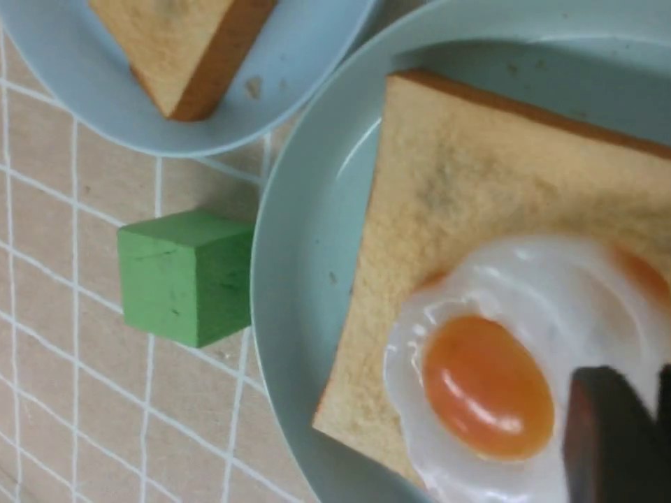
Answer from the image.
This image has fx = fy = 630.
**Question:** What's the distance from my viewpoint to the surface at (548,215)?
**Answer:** The surface at (548,215) sits about 0.148 m away.

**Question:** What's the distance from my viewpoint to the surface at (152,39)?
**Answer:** The surface at (152,39) sits about 0.206 m away.

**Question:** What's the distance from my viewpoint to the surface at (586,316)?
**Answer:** The surface at (586,316) sits about 0.138 m away.

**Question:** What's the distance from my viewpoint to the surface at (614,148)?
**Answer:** The surface at (614,148) sits about 0.135 m away.

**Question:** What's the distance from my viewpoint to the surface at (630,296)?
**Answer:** The surface at (630,296) sits about 0.135 m away.

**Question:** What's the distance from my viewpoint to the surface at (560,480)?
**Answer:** The surface at (560,480) sits about 0.158 m away.

